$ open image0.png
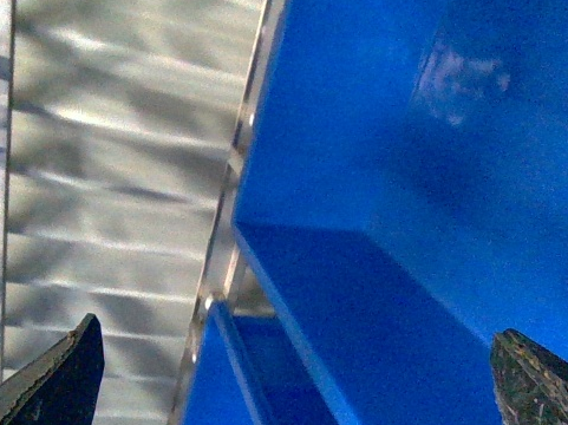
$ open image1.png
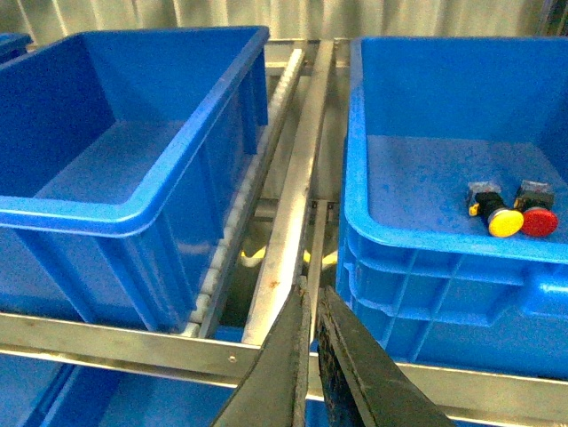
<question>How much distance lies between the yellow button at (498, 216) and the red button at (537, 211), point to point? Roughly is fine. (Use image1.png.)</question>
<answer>4 centimeters</answer>
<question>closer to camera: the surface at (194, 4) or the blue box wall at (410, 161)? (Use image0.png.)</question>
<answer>the blue box wall at (410, 161)</answer>
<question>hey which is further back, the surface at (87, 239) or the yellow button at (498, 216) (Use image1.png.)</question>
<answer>the yellow button at (498, 216)</answer>
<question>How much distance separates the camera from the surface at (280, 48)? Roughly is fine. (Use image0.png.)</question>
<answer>49 centimeters</answer>
